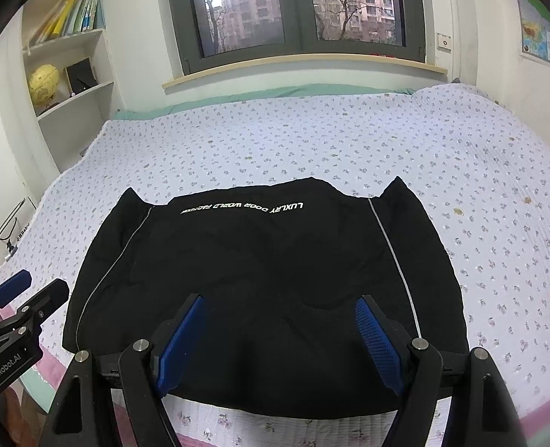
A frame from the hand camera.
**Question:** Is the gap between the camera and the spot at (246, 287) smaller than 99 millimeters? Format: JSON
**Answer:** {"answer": false}

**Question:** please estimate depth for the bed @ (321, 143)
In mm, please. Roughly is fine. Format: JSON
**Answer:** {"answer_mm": 653}

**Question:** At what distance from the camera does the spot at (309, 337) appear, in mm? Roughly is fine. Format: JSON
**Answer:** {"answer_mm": 200}

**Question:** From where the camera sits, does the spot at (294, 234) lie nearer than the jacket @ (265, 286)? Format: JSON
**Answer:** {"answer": false}

